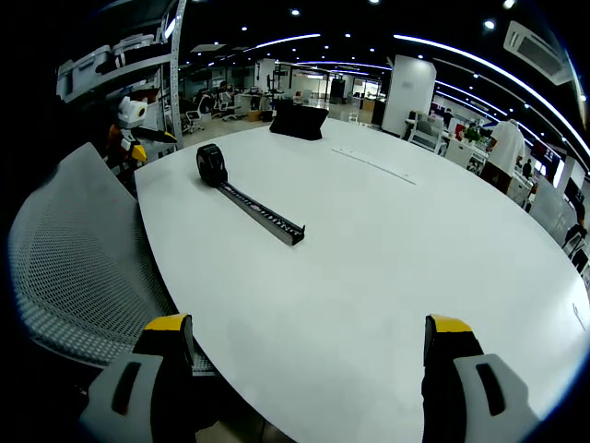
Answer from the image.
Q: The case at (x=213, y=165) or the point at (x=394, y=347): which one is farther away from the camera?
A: Of the case at (x=213, y=165) and the point at (x=394, y=347), the more remote from the camera is the case at (x=213, y=165).
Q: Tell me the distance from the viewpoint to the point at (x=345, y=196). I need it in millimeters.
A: The z-distance from the camera to the point at (x=345, y=196) is 397mm.
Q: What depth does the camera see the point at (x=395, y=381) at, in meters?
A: The range from the camera to the point at (x=395, y=381) is 0.138m.
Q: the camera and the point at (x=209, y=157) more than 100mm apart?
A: yes
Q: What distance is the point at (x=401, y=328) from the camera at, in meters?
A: The depth of the point at (x=401, y=328) is 0.188m.
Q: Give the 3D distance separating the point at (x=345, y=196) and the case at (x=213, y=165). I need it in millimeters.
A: The straight-line distance between the point at (x=345, y=196) and the case at (x=213, y=165) is 284mm.
